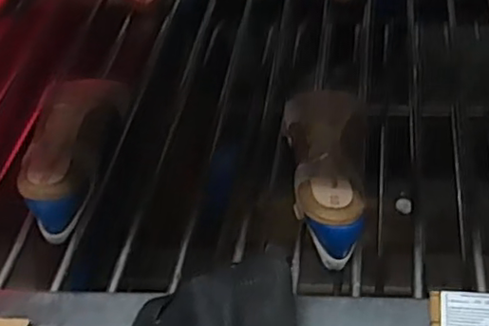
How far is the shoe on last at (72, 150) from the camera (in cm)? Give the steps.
Edge pixels: (115, 80), (45, 241)
Real size ≈ 21.8 cm
Size in the image = sqrt((115 - 45)^2 + (241 - 80)^2) = 176 px
Focal length ≈ 620 px
Distance = focal length * real size / size in the image = 620 * 21.8 / 176 = 76.8 cm
